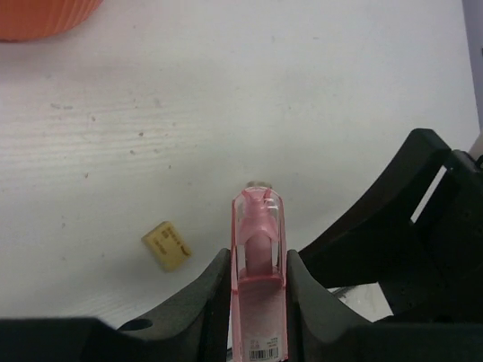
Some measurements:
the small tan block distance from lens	10 inches
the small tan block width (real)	1 inch
